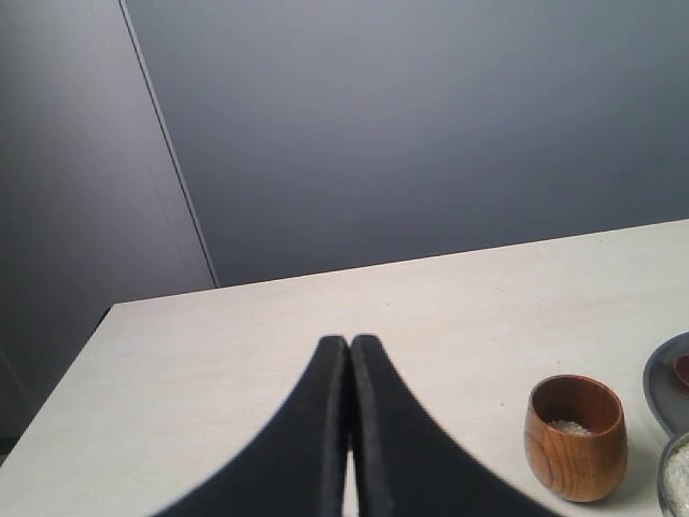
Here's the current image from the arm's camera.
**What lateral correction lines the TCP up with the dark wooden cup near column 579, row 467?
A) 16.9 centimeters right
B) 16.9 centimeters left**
A

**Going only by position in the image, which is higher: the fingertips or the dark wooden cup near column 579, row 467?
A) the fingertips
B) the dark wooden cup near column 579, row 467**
A

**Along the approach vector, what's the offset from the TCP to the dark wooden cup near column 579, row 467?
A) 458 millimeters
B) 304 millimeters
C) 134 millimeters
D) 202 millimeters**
D

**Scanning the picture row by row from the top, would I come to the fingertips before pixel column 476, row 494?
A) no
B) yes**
B

